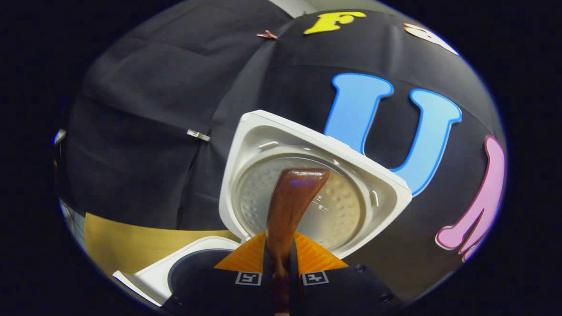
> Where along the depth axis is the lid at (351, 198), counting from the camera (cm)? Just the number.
14.1
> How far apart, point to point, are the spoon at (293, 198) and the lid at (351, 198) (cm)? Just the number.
8.9
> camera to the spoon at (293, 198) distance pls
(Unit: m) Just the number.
0.085
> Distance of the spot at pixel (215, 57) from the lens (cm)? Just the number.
45.6
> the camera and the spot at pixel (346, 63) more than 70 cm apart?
Nope
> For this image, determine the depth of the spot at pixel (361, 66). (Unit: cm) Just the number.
27.5
